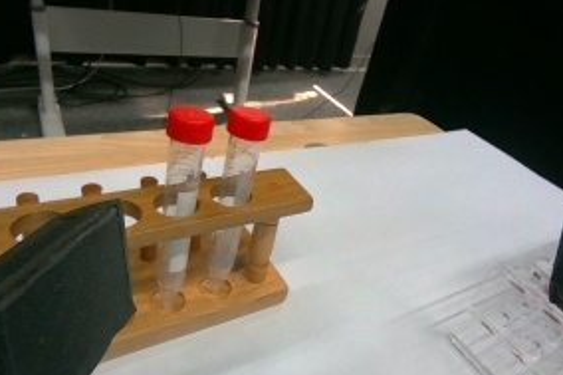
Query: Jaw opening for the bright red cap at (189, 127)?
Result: 20 millimeters.
